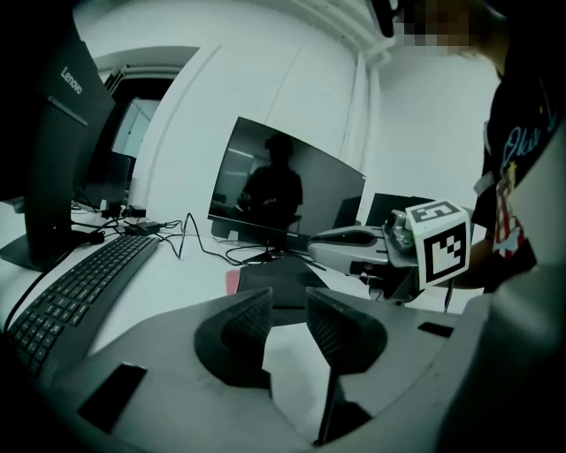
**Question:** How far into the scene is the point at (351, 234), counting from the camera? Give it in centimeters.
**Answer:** 19.2 centimeters

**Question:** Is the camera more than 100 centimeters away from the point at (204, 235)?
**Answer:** nope

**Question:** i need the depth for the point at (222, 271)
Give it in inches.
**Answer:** 12.7 inches

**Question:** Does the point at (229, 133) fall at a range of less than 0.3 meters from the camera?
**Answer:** nope

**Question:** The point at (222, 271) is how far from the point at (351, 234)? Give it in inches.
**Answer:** 12.4 inches

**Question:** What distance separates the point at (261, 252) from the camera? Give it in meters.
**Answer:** 0.509 meters

